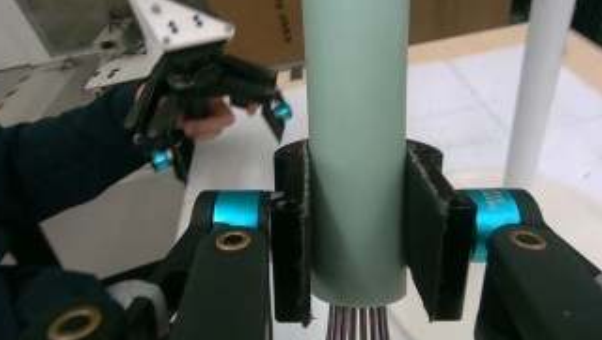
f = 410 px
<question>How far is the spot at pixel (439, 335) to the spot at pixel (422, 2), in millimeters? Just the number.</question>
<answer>1873</answer>
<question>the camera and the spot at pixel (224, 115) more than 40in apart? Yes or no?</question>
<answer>no</answer>
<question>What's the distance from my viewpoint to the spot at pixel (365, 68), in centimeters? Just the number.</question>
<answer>8</answer>
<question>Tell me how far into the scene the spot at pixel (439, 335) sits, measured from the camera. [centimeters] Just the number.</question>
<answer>29</answer>
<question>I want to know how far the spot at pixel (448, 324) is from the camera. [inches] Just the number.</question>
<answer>12</answer>
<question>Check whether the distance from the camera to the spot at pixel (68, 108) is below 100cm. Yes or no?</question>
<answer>no</answer>
